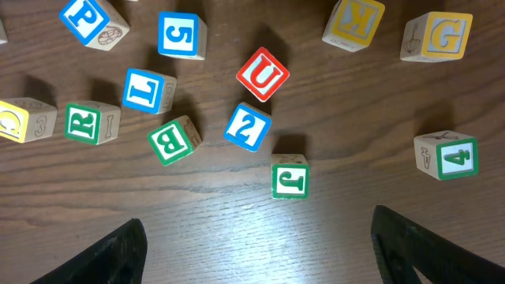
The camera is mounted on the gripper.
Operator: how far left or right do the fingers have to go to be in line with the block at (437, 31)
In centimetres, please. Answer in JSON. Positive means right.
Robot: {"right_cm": 13.2}
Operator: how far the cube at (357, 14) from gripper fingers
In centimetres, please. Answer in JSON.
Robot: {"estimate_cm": 16.9}
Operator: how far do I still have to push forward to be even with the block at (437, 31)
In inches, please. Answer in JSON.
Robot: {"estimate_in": 4.9}
